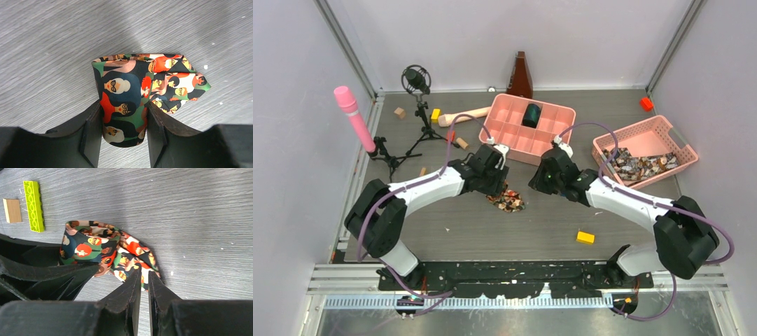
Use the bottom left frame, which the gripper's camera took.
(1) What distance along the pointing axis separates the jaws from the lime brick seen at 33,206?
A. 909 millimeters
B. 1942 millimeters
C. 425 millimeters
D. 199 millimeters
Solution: D.
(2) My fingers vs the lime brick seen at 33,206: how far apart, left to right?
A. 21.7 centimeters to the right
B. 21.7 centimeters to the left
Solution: B.
